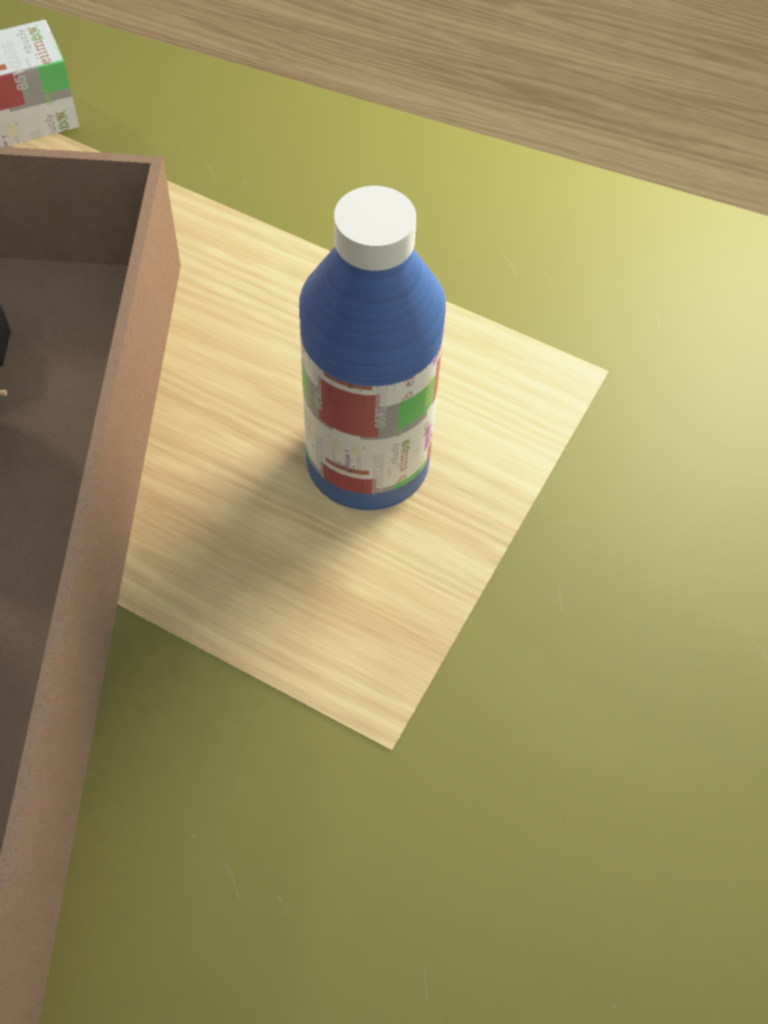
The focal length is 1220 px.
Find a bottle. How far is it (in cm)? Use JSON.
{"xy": [370, 355], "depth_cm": 47.3}
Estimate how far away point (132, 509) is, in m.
0.560
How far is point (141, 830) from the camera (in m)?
0.489
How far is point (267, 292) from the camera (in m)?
0.636
